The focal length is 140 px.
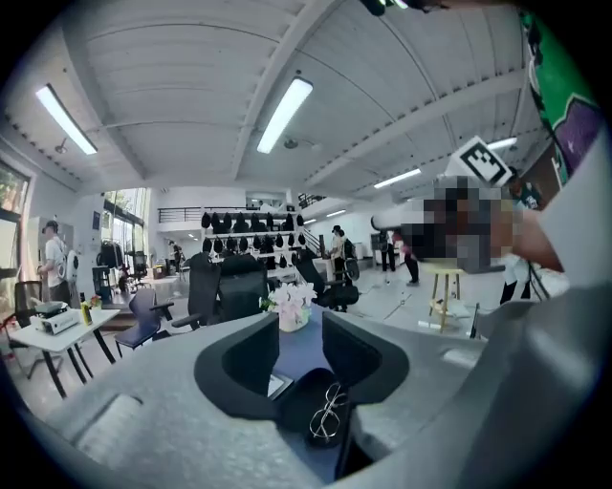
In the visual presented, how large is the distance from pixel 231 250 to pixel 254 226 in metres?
0.635

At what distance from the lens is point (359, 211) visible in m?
5.218

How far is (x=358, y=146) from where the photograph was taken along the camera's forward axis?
231.8cm

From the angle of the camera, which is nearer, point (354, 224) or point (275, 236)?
point (275, 236)

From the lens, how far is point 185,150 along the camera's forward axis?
1.783m

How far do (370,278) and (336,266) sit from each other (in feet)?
4.751

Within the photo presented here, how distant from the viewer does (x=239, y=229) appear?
8.179ft

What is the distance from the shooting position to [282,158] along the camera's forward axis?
103.43 inches

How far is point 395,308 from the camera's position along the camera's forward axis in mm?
1961

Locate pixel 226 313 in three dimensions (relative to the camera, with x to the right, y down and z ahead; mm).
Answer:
(-664, 623, 1093)

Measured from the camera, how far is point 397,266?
4575 mm

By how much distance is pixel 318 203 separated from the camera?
5183mm

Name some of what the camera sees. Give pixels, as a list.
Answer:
- glasses (328,413)
- case (303,396)

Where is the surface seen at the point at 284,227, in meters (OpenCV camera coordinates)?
(-0.392, -0.310, 3.060)

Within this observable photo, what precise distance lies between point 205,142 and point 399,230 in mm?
2795

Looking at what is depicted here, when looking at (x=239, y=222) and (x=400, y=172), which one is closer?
(x=239, y=222)

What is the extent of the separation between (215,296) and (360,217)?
5311 mm

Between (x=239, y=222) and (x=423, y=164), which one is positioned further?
(x=423, y=164)
